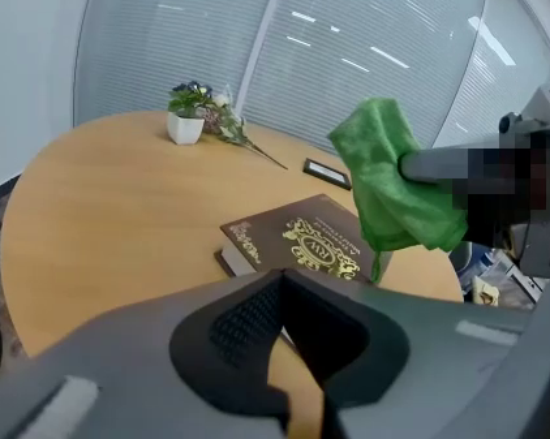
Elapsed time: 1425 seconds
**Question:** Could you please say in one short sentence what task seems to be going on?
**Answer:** A robot seems to be wiping down a table or the things on it.

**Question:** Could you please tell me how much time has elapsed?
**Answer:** The elapsed time is 1425 seconds.

**Question:** Give the depth of the surface at [151, 142] relative to the camera.
**Answer:** Roughly 37.5 cm from the viewpoint.

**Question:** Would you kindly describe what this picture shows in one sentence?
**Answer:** A gripper's view of a wooden table holding a dark brown book with gold decoration, a small plant in a white pot, some wrapped flowers and a dark rectangular object, while another gripper holds up a green cloth.

**Question:** Looking at this photo, is the point at [392, 177] farther from the camera than the surface at [379, 13]? Yes or no?
**Answer:** no

**Question:** Okay, the surface at [270, 68] versus the surface at [404, 137]: which one's closer to the camera?
**Answer:** The nearer one is the surface at [404, 137].

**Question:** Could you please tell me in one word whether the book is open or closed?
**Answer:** Closed

**Question:** How far is the book at [288, 237] from where the picture was taken?
**Answer:** Depth: 22.3 cm.

